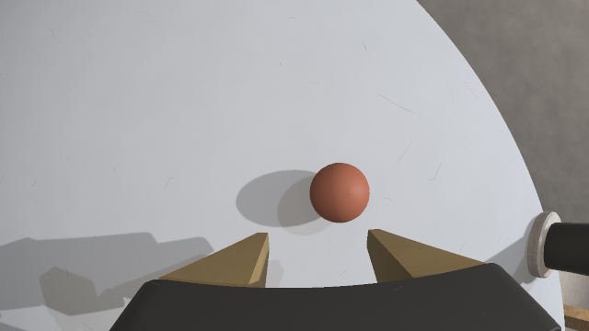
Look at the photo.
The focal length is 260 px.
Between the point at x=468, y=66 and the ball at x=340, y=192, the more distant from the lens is the point at x=468, y=66.
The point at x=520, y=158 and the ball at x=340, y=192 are 0.264 meters apart.
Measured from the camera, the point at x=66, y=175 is 0.155 meters away.
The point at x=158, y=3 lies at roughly 0.186 meters from the camera.
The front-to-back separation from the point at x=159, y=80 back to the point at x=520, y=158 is 0.051 meters.
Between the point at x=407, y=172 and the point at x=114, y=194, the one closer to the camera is the point at x=114, y=194.
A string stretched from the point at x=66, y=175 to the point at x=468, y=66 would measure 0.415 meters.
